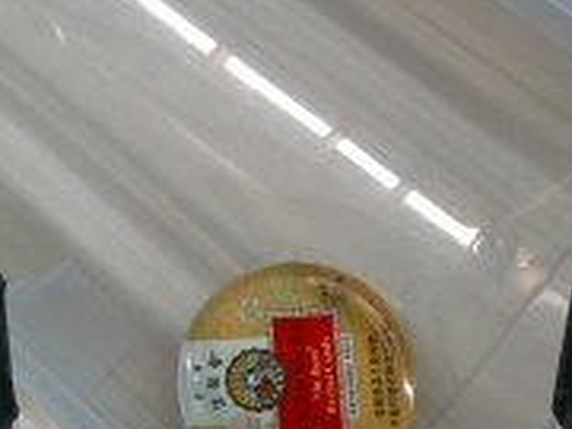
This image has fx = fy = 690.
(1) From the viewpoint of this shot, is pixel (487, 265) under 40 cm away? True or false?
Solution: true
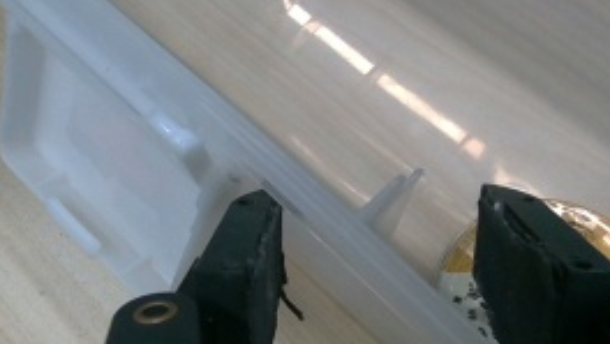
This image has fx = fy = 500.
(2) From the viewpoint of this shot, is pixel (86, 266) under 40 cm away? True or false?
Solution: true
